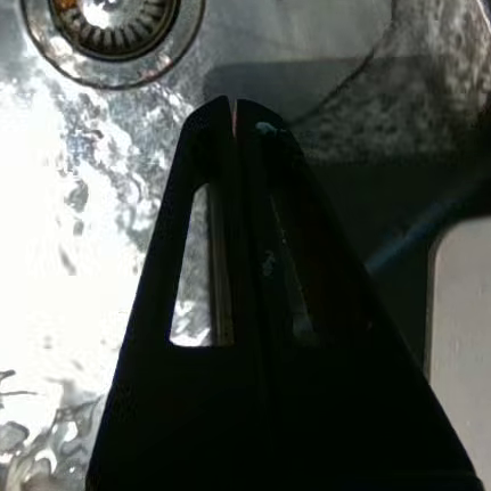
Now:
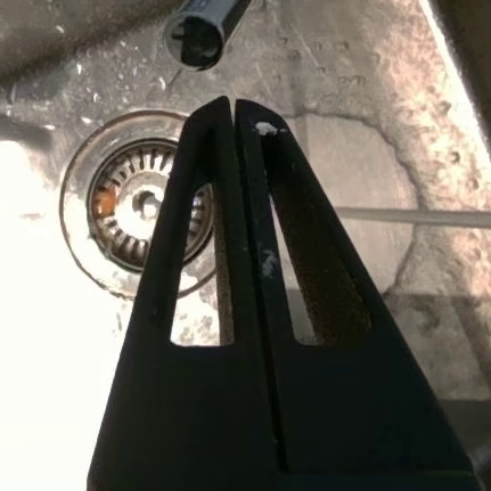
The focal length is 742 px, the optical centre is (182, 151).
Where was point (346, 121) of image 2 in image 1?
out of view
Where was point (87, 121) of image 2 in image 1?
out of view
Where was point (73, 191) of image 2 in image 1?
out of view
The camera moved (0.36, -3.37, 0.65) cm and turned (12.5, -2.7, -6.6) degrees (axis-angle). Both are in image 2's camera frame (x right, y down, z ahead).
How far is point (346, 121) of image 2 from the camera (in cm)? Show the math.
In image 1: out of view, so can't triangulate
Depth: about 49.8 cm
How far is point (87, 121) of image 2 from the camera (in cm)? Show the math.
In image 1: out of view, so can't triangulate
Depth: about 45.2 cm
